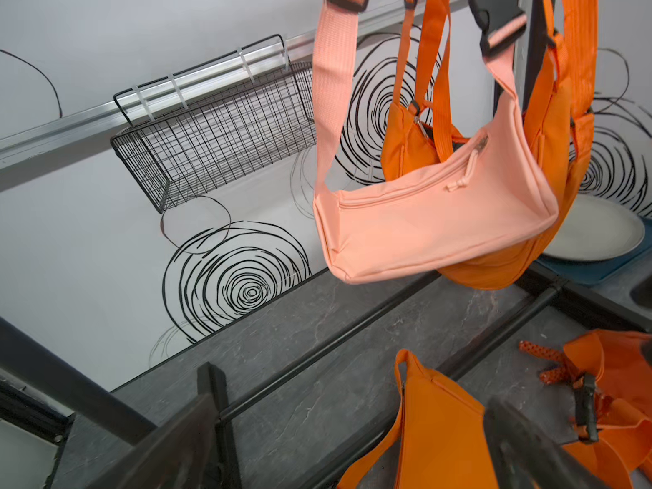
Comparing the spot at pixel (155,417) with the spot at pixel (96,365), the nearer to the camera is the spot at pixel (155,417).
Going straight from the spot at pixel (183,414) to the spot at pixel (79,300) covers 62.8 centimeters.
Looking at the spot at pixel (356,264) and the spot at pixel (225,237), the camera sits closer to the spot at pixel (356,264).
